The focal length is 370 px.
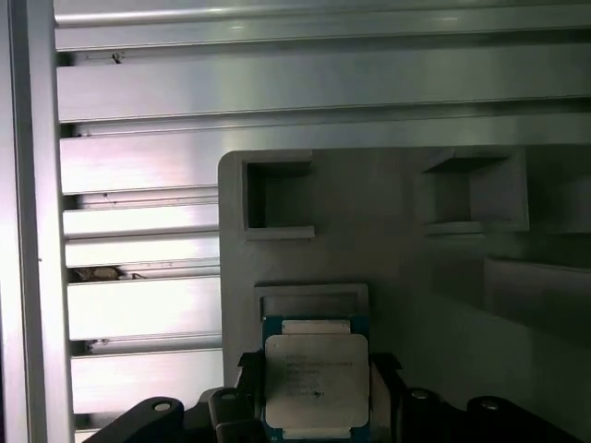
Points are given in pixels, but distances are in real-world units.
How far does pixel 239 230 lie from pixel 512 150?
4.86 inches

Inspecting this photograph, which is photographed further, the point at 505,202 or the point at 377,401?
the point at 505,202

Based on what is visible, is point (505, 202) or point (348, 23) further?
point (348, 23)

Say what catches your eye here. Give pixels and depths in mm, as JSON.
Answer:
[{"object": "grey holder plate", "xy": [407, 248], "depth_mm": 194}, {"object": "cpu", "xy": [318, 377], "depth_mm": 143}]

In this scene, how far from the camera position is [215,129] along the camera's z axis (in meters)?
0.20

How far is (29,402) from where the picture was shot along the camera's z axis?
0.638ft

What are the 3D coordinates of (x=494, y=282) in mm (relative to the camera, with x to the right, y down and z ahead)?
(104, 30, 190)

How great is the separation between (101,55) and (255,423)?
8.15 inches

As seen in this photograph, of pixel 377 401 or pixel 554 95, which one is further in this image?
pixel 554 95

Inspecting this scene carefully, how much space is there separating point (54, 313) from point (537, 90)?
295 mm

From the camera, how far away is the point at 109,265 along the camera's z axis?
0.658 ft

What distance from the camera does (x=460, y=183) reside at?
195 millimetres

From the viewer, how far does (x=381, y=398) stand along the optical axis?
12.5cm

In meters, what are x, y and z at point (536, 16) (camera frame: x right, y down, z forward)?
(0.137, -0.119, 0.205)

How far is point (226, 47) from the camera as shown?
202mm

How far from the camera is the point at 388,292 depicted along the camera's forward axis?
0.19 meters

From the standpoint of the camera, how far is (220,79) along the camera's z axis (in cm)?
20.1

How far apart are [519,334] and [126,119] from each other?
0.801 feet
